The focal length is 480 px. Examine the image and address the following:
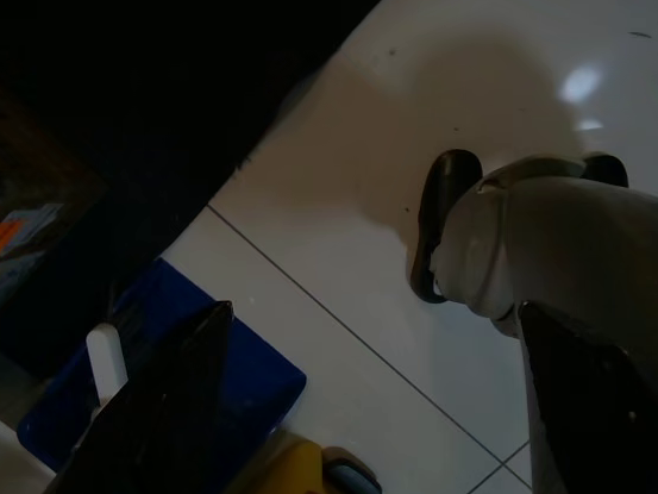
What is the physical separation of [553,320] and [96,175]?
1.840 ft

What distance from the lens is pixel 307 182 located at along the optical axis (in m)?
0.573

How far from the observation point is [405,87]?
536 mm

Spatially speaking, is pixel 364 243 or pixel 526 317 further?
pixel 364 243

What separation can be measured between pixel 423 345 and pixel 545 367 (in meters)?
0.542

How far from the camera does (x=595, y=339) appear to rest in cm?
8.2

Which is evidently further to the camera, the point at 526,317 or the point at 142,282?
the point at 142,282

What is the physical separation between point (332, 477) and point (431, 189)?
39.9 centimetres

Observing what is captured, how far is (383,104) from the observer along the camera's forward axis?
541 mm

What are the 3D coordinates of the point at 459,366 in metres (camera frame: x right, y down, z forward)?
(0.174, 0.158, 0.624)

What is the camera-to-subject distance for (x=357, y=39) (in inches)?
20.66

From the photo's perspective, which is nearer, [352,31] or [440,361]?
[352,31]

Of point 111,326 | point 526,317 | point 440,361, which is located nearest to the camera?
point 526,317

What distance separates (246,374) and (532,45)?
52.4 cm

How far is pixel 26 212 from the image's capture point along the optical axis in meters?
0.434

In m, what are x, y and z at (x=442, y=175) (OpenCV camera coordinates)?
(0.128, -0.080, 0.537)

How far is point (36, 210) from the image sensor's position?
450mm

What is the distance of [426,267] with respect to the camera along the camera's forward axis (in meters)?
0.581

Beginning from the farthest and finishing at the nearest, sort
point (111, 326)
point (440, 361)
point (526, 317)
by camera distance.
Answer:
point (440, 361) → point (111, 326) → point (526, 317)

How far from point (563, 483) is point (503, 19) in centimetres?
53.8

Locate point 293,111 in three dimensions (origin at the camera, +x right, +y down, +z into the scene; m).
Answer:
(-0.040, -0.154, 0.548)

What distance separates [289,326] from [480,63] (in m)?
0.390

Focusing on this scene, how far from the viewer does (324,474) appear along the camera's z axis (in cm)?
62.3
